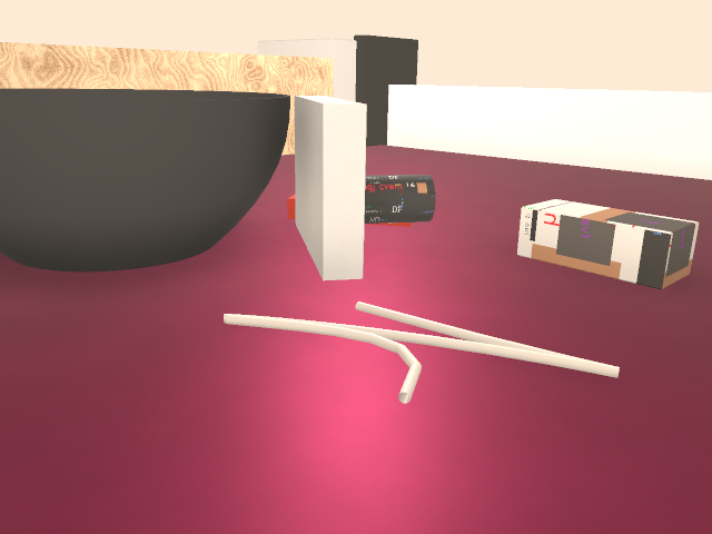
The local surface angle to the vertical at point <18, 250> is 44°.
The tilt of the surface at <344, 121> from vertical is 0°.
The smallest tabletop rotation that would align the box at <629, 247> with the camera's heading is 44°.
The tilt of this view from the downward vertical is 73°.
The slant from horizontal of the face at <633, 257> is 90°.
